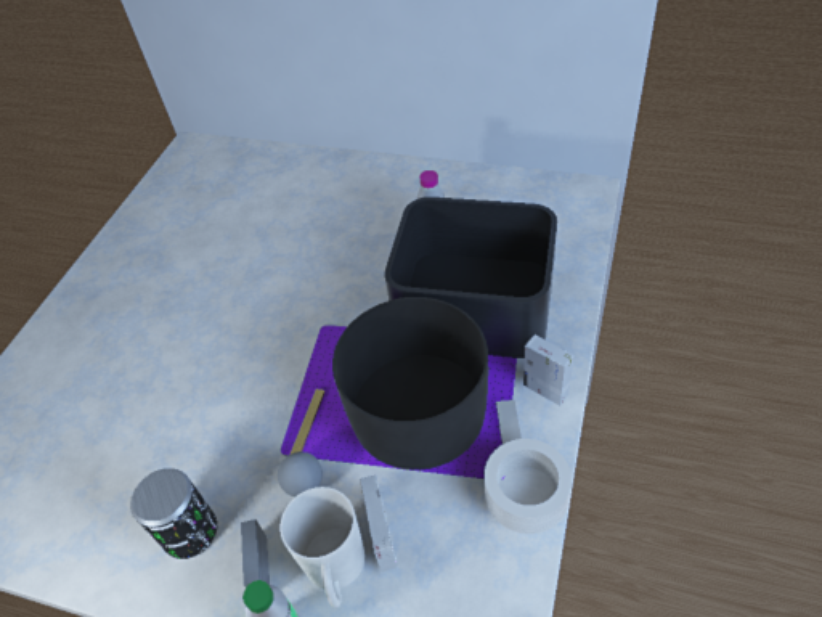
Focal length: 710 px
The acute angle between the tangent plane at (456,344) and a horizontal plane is 87 deg.
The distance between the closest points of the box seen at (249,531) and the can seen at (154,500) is 4.8 centimeters.
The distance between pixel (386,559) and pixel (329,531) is 9.5 centimeters.
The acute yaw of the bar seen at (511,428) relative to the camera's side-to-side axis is 87 deg.
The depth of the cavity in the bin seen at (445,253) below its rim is 12.0 centimeters.
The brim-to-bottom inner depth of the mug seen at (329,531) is 10.3 centimeters.
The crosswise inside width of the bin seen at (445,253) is 18.4 centimeters.
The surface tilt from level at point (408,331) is 88 deg.
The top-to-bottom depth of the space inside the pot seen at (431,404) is 12.3 centimeters.
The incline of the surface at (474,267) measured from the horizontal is 0 deg.
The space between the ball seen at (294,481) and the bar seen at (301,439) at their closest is 1.3 centimeters.
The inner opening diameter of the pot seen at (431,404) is 19.5 centimeters.
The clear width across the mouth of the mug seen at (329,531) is 8.1 centimeters.
